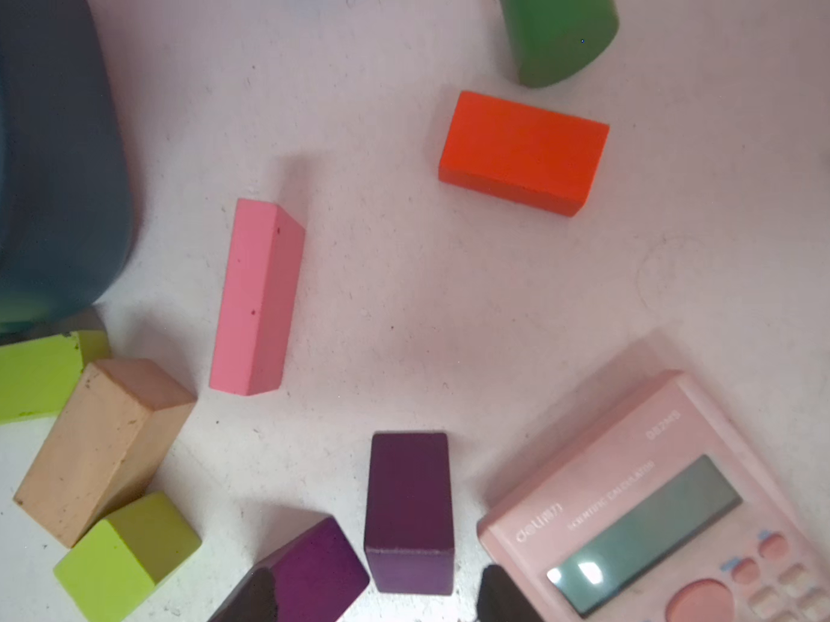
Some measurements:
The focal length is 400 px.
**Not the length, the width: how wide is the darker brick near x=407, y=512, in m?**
0.029 m

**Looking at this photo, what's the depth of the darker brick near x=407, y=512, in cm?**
13.7 cm

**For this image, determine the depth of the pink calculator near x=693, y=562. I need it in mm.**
131 mm

